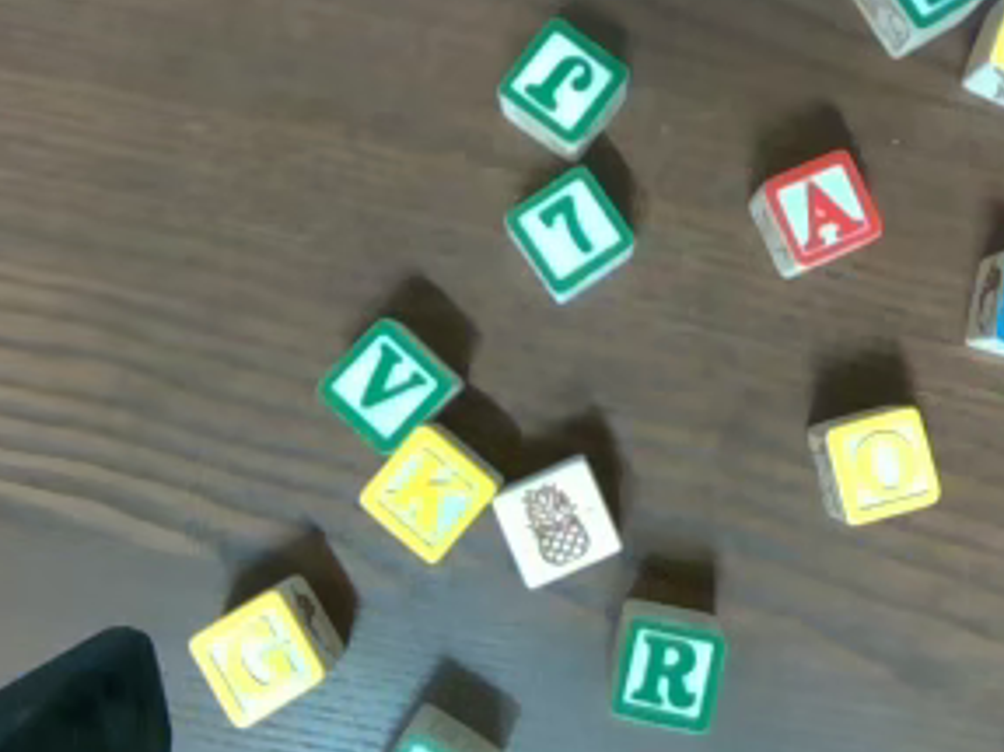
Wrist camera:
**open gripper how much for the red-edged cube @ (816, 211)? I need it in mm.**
It's about 33mm across.

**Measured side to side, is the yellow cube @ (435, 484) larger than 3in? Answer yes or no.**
No.

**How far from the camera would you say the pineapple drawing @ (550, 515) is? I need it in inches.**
It's about 13.3in away.

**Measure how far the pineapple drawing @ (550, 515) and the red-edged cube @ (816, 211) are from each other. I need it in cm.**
12.2cm or so.

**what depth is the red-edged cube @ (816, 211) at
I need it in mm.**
It's roughly 351mm from the lens.

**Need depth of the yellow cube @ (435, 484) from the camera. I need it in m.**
About 0.337m.

